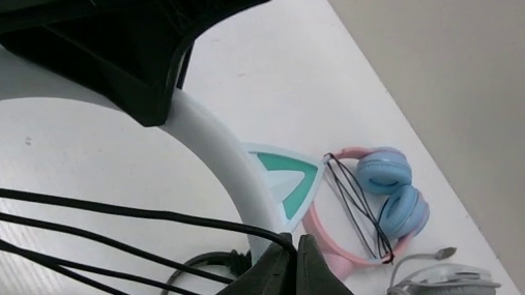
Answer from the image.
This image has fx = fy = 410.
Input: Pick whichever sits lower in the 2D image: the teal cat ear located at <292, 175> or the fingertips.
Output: The fingertips are lower in the 2D image.
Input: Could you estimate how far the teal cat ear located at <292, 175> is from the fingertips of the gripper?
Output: About 7.1 centimeters straight-line.
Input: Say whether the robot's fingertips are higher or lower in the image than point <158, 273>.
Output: The robot's fingertips are higher in the image.
